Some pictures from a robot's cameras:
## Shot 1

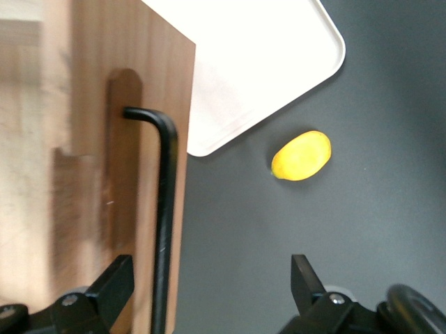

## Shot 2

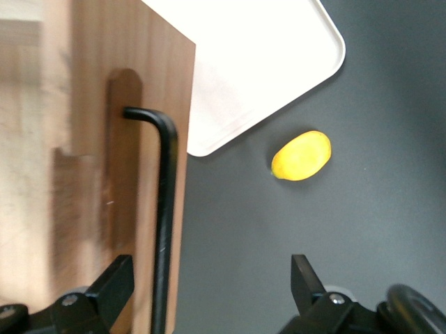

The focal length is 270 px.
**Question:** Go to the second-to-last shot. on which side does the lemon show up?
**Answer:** Right.

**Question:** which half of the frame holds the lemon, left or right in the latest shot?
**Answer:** Right.

